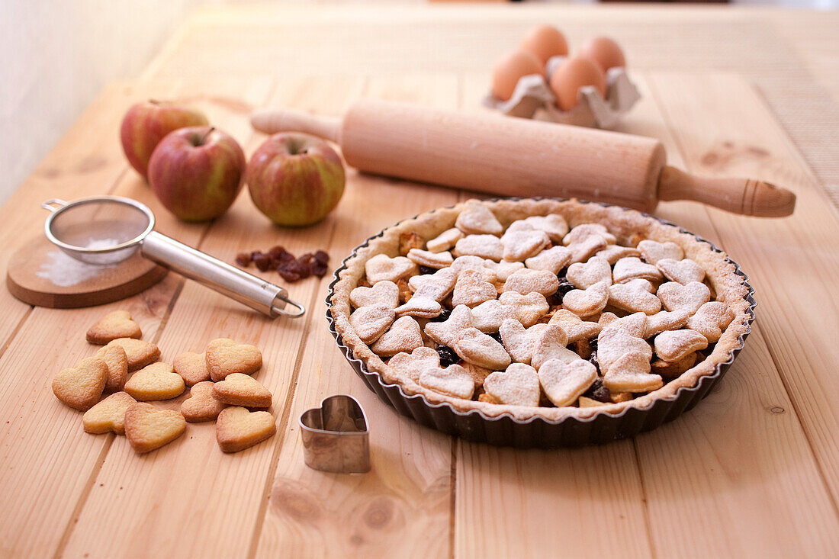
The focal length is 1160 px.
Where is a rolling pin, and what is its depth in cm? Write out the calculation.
Pixel: (519, 158)
Edges: (251, 120), (792, 200)
Apparent span = √((792 - 251)² + (200 - 120)²) = 547 px
True span ≈ 40.3 cm
Depth = focal length · true span / apparent span = 1160 · 40.3 / 547 = 85.5 cm
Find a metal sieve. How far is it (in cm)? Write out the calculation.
Pixel: (134, 233)
Edges: (41, 206), (303, 309)
Apparent span = √((303 - 41)² + (309 - 206)²) = 282 px
True span ≈ 18.8 cm
Depth = focal length · true span / apparent span = 1160 · 18.8 / 282 = 77.3 cm
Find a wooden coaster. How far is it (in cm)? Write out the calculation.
Pixel: (75, 277)
Edges: (6, 275), (159, 281)
Apparent span = √((159 - 6)² + (281 - 275)²) = 153 px
True span ≈ 10.2 cm
Depth = focal length · true span / apparent span = 1160 · 10.2 / 153 = 77.3 cm
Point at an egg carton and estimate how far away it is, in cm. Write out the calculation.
Pixel: (582, 114)
Edges: (483, 101), (639, 98)
Apparent span = √((639 - 483)² + (101 - 98)²) = 156 px
True span ≈ 12.7 cm
Depth = focal length · true span / apparent span = 1160 · 12.7 / 156 = 94.4 cm
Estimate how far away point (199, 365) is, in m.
0.70
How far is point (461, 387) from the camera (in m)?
0.63
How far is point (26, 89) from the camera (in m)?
0.99
